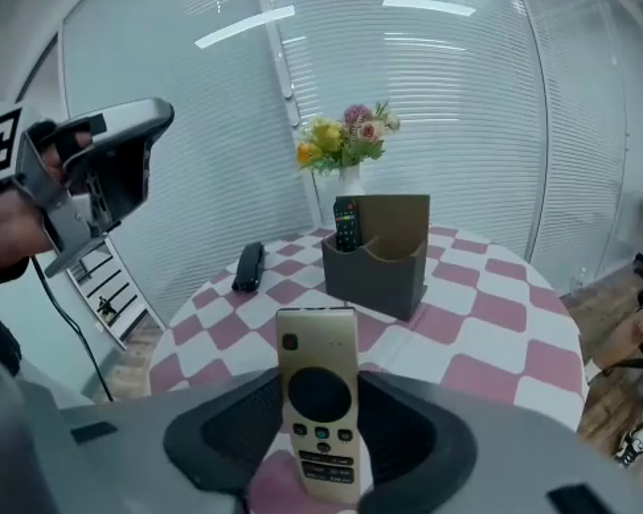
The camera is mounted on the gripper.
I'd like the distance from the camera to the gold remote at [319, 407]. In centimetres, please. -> 8.6cm
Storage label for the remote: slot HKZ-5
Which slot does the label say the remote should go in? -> The label says the remote should go in slot HKZ-5.
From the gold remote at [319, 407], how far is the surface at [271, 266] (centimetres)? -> 46.5cm
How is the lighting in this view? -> Bright, even indoor lighting
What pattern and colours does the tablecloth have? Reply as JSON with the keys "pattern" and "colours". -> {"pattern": "checkered", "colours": ["pink", "white"]}
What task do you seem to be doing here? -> I seem to be picking up remote controls and putting them in the holder on the table.
